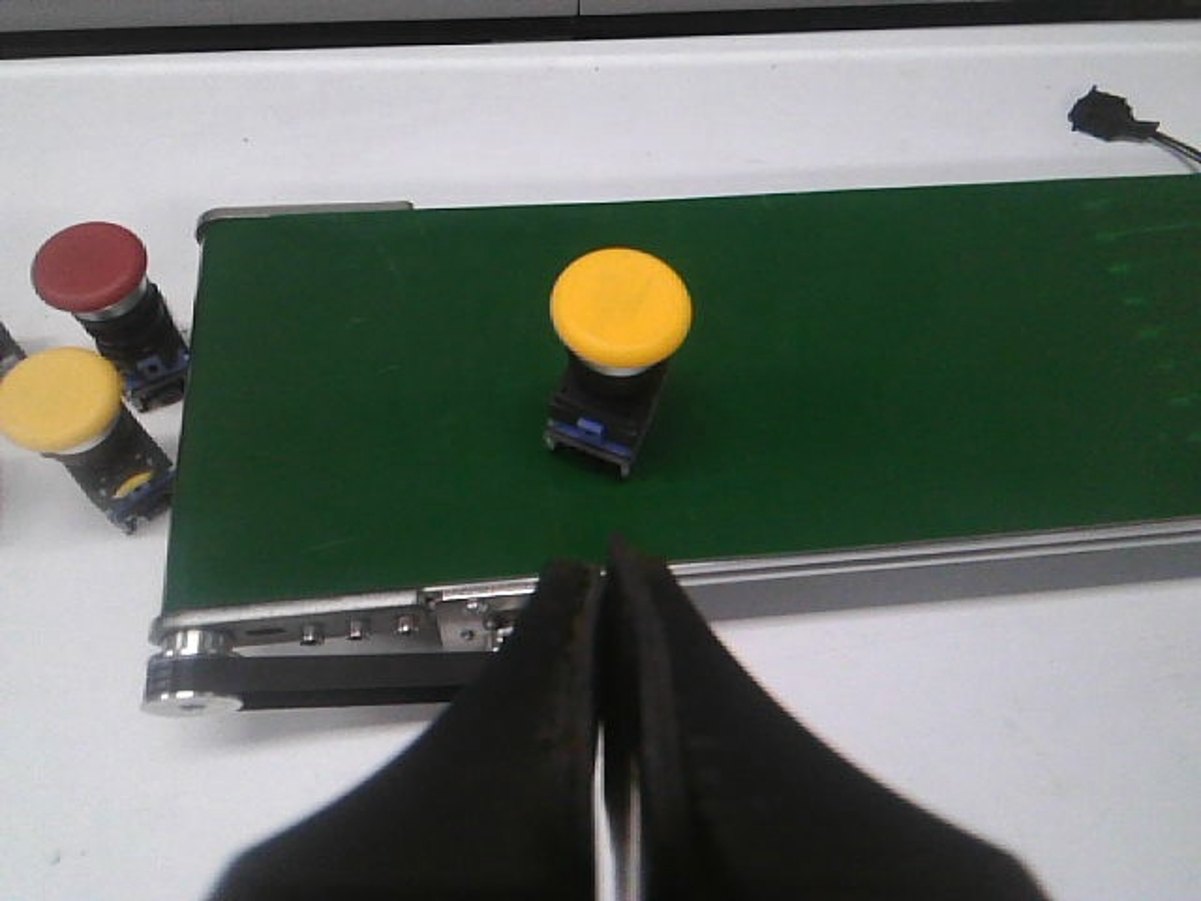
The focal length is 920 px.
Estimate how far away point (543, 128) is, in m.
0.467
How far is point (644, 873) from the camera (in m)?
0.072
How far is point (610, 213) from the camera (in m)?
0.355
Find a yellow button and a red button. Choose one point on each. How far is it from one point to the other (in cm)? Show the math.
Yellow button: at (620, 301), depth ≈ 24.8 cm
Red button: at (89, 267), depth ≈ 32.4 cm
Offset across the image ≈ 18.5 cm
Depth offset = 32.4 − 24.8 = 7.6 cm
Total distance = √(offset across the image² + depth offset²) = √(18.5² + 7.6²) = 20.0 cm
